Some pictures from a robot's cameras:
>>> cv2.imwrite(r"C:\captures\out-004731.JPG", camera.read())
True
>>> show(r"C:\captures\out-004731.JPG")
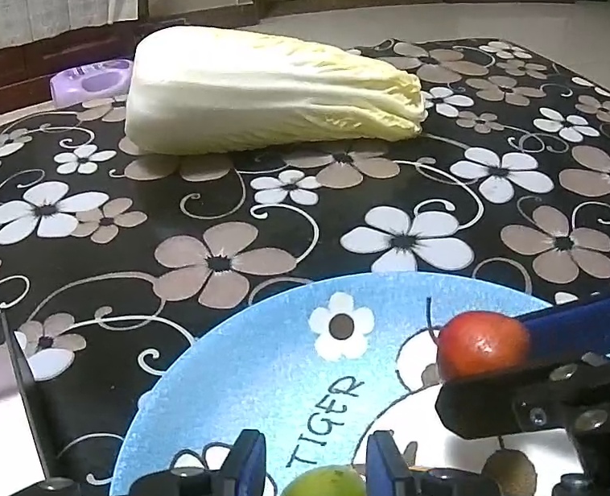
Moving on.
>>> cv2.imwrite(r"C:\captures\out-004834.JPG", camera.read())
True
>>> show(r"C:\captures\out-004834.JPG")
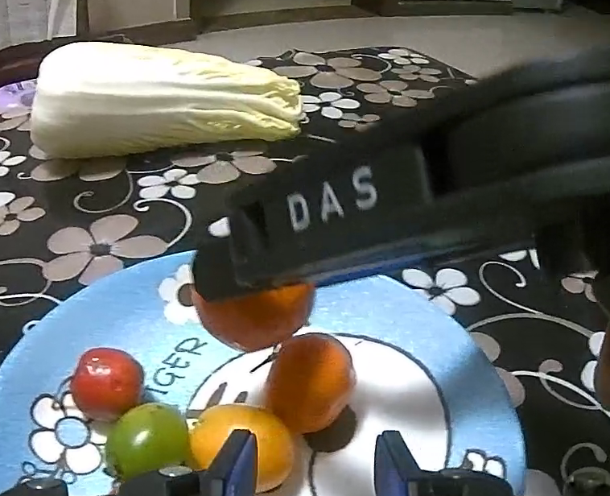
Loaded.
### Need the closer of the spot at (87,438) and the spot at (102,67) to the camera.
the spot at (87,438)

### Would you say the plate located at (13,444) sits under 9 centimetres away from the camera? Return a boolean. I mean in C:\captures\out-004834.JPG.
false

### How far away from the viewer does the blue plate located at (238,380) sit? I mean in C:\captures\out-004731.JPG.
22.0 centimetres

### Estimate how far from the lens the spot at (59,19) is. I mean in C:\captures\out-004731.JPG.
147.8 centimetres

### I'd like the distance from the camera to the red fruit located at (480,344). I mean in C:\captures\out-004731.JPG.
16.8 centimetres

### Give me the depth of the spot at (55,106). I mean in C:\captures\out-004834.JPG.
37.7 centimetres

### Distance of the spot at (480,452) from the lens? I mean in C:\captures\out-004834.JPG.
20.9 centimetres

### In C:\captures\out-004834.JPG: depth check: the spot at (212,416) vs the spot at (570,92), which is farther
the spot at (212,416)

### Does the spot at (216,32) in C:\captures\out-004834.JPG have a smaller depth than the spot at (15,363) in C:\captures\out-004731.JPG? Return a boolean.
false

